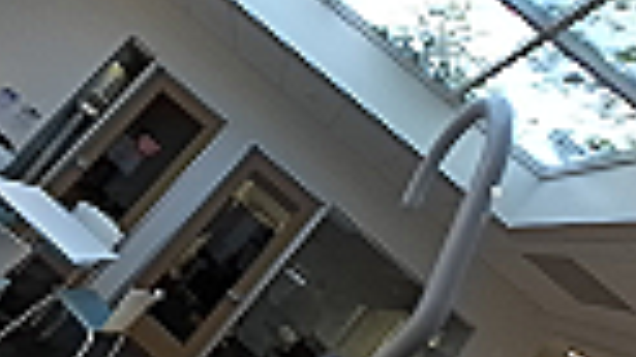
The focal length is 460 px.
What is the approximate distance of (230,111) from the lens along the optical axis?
5.074 meters

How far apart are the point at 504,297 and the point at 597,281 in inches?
50.92

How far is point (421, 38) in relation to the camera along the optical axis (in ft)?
13.224

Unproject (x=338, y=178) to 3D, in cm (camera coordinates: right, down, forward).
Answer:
(21.3, 0.0, 508.9)

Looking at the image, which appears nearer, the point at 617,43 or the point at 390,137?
the point at 617,43

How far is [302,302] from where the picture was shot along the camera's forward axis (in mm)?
4993

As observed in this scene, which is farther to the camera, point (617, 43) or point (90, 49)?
point (90, 49)

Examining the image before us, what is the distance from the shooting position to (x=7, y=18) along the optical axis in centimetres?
492.0

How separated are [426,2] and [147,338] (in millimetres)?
4061

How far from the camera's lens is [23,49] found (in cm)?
488.8

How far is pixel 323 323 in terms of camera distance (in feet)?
16.394

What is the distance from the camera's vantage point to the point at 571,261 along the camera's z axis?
388.7cm

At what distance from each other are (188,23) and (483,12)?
3.274 meters

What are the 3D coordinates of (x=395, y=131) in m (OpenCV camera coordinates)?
(0.684, -0.418, 4.249)

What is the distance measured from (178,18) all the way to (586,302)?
4.987 meters

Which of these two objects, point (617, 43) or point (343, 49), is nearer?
point (617, 43)

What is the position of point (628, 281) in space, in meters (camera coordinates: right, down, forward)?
(2.176, 0.731, 3.486)

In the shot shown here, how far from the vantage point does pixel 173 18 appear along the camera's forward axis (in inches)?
205.19

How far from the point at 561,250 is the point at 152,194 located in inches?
149.27

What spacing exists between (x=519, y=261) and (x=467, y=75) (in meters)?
1.826

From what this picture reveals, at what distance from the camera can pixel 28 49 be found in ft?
16.071
